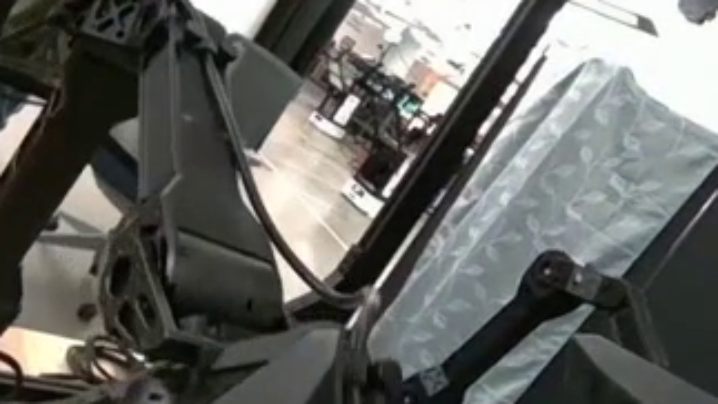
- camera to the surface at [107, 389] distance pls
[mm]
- 700 millimetres
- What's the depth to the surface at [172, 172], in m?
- 0.346 metres
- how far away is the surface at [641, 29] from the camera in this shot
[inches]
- 157.8 inches
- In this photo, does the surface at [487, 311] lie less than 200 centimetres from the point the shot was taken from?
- no
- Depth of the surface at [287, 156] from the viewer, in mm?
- 4703 millimetres
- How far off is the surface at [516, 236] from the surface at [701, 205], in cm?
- 65.0 centimetres
